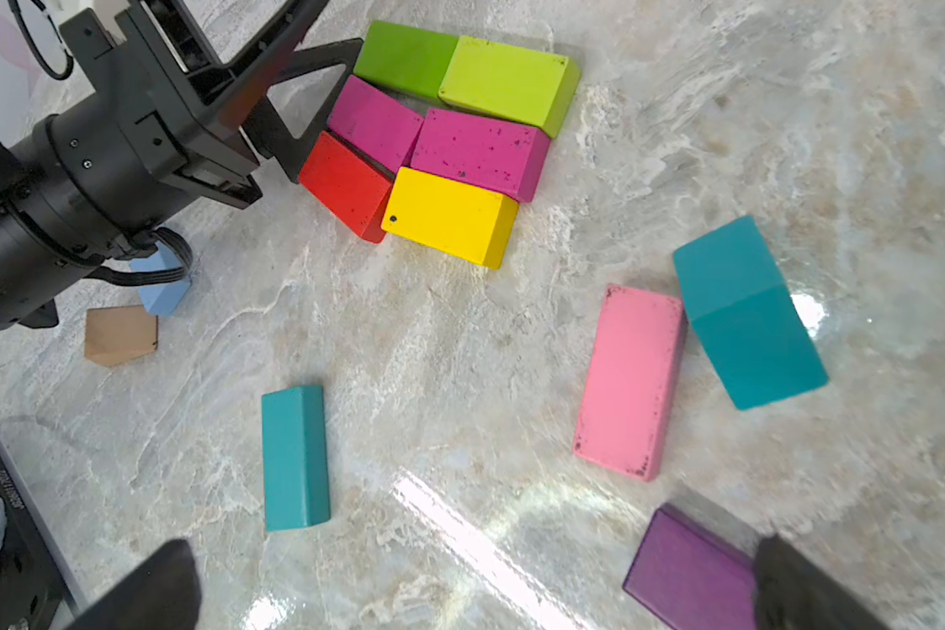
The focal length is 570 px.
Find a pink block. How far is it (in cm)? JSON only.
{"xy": [639, 321], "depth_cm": 20.2}
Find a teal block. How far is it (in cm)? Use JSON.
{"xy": [292, 409], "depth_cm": 27.6}
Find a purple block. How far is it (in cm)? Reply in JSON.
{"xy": [376, 125], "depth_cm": 28.3}
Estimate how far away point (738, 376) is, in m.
0.187
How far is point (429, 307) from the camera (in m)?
0.266
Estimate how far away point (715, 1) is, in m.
0.226
